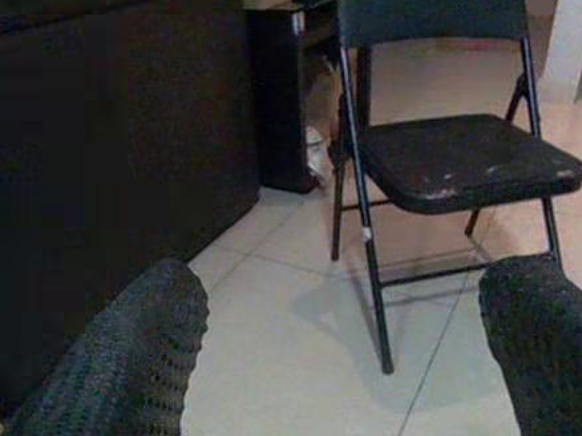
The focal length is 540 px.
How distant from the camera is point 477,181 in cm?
87.7

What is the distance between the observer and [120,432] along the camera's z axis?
0.205ft

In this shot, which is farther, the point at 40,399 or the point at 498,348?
the point at 498,348

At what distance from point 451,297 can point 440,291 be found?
0.03m

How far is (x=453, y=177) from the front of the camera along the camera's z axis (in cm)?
89.5

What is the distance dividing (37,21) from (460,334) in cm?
95.5

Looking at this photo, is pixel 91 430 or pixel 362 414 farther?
pixel 362 414

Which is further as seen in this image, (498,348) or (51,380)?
(498,348)

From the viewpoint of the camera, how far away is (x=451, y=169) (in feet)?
3.02

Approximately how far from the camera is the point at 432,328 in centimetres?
108.5

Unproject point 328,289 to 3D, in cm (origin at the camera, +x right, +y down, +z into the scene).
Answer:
(8.5, 16.1, 121.5)

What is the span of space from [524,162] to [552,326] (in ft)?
3.05

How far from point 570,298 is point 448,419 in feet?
3.02

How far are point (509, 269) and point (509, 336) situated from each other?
0.01 meters

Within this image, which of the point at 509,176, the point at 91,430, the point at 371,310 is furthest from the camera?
the point at 371,310

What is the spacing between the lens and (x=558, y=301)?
0.08 m

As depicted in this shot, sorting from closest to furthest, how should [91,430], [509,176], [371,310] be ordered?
1. [91,430]
2. [509,176]
3. [371,310]

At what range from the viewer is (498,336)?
9.9 cm

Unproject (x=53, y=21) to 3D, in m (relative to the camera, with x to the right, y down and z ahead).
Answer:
(-0.406, -0.334, 0.950)

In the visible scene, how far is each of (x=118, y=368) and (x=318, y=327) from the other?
1.07 metres

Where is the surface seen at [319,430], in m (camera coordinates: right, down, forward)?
(0.049, 0.366, 0.913)

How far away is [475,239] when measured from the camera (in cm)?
132.6

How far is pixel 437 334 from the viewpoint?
42.23 inches
